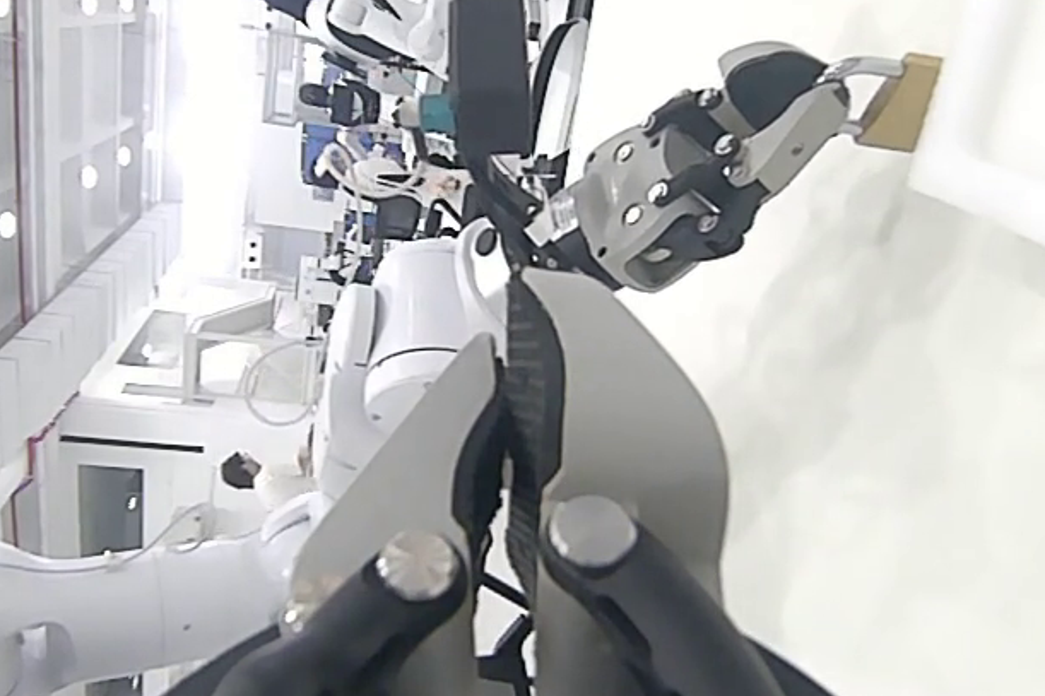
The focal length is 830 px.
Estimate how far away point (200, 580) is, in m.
0.624
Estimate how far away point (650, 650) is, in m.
0.077
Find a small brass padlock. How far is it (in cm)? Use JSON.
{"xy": [903, 101], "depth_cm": 34.0}
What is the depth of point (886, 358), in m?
0.375
